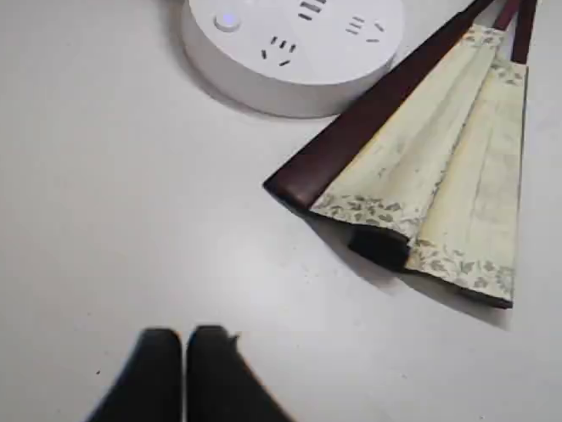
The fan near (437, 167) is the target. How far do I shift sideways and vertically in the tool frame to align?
The in-plane displacement from the gripper axis to the fan near (437, 167) amounts to 6.1in to the right and 2.6in down.

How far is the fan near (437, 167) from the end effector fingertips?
The distance separating the fan near (437, 167) from the fingertips is 14.2in.

